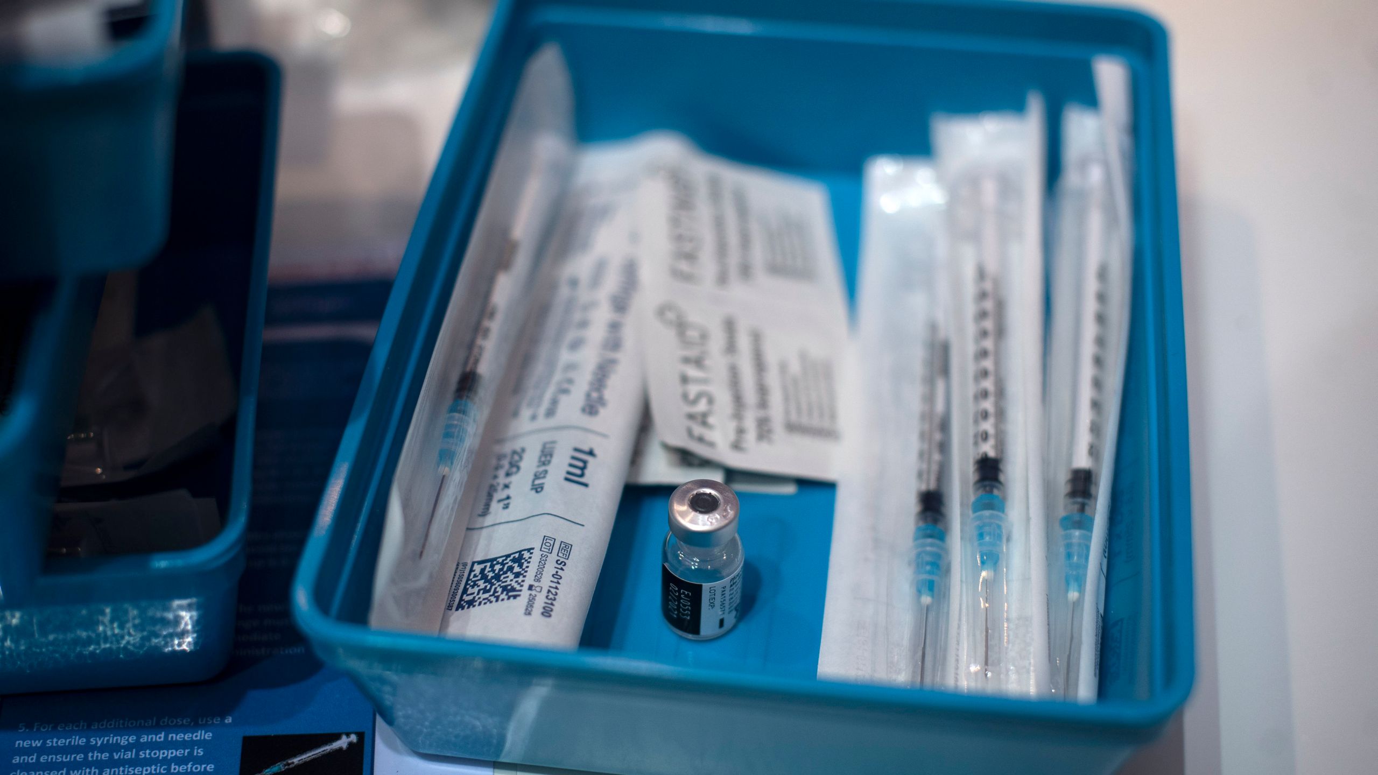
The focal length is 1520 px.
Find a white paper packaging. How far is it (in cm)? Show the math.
Location: (889, 442)
Opposite edges: (881, 682), (906, 160)
Size in the image = √((906 − 881)² + (682 − 160)²) = 523 px
Physical size ≈ 11.6 cm
Depth = focal length × physical size ÷ size in the image = 1520 × 11.6 ÷ 523 = 33.7 cm
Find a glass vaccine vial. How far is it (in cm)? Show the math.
Location: (702, 560)
Opposite edges: (699, 639), (704, 479)
Size in the image = √((704 − 699)² + (639 − 479)²) = 160 px
Physical size ≈ 3.1 cm
Depth = focal length × physical size ÷ size in the image = 1520 × 3.1 ÷ 160 = 29.4 cm
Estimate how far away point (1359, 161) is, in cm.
38.0
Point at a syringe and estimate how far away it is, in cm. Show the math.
Location: (1083, 418)
Opposite edges: (1071, 691), (1096, 162)
Size in the image = √((1096 − 1071)² + (691 − 162)²) = 530 px
Physical size ≈ 11.0 cm
Depth = focal length × physical size ÷ size in the image = 1520 × 11.0 ÷ 530 = 31.5 cm
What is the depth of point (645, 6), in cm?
38.8
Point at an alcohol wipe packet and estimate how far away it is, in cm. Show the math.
Location: (742, 313)
Opposite edges: (684, 140), (778, 473)
Size in the image = √((778 − 684)² + (473 − 140)²) = 346 px
Physical size ≈ 8.3 cm
Depth = focal length × physical size ÷ size in the image = 1520 × 8.3 ÷ 346 = 36.5 cm
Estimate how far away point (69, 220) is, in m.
0.24
